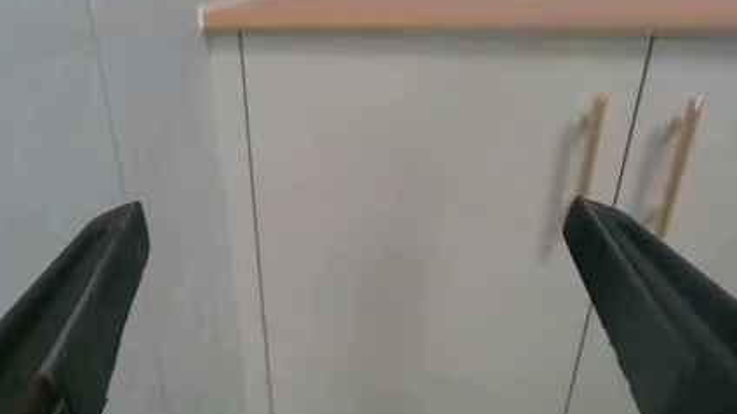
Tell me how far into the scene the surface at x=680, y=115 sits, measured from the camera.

21.7 inches.

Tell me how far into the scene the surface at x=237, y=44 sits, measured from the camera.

22.7 inches.

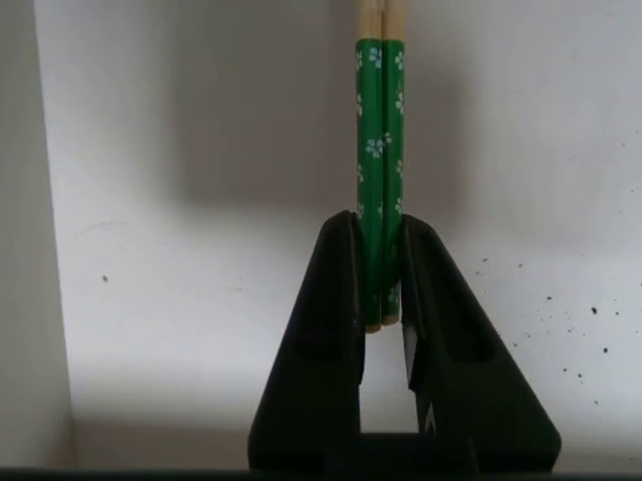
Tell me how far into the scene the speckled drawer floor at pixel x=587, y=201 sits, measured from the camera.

5.9 inches.

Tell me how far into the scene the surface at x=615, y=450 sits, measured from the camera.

7.1 inches.

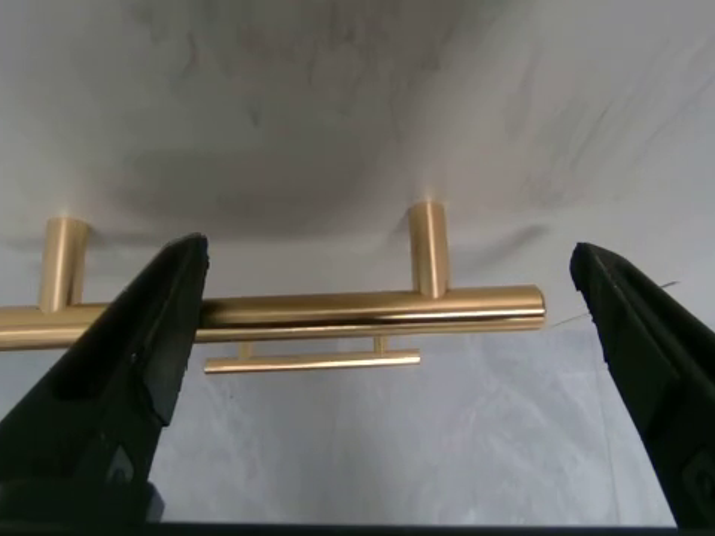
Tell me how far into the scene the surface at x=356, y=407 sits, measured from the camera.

19.0 inches.

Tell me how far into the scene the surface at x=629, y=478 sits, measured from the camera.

18.5 inches.

